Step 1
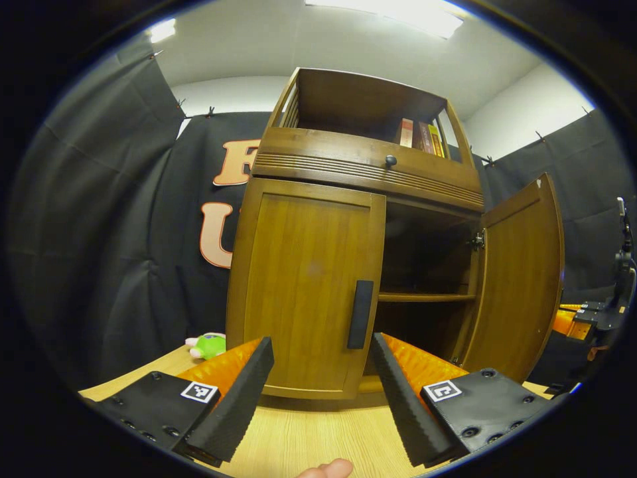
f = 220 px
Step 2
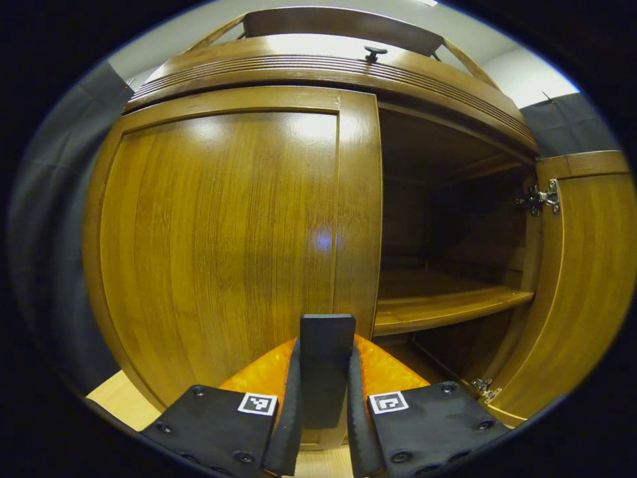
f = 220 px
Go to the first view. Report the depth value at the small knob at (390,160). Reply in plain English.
It's about 0.380 m away.
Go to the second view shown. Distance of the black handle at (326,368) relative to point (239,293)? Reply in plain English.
Around 0.074 m, point to point.
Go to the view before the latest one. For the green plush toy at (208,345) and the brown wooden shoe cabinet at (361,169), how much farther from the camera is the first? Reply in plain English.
Roughly 0.084 m.
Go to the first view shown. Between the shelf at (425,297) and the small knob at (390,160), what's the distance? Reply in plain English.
About 0.307 m apart.
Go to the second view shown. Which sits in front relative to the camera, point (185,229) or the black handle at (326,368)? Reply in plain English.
It looks like the black handle at (326,368) is nearer.
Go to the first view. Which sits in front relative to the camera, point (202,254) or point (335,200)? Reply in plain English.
Point (335,200) is nearer the lens.
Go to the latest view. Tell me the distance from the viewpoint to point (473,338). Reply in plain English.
0.264 m, roughly.
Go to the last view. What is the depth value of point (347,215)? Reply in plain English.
Around 0.134 m.
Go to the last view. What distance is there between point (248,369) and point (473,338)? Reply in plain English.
About 0.380 m, straight-line.
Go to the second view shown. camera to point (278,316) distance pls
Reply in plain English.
Its depth is about 0.127 m.
